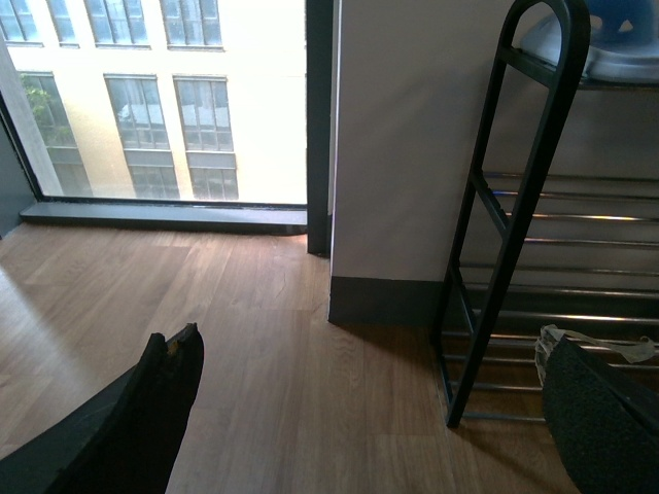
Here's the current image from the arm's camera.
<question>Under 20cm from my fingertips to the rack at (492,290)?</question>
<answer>no</answer>
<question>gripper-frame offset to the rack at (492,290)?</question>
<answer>right: 18.7cm, down: 21.3cm, forward: 32.0cm</answer>
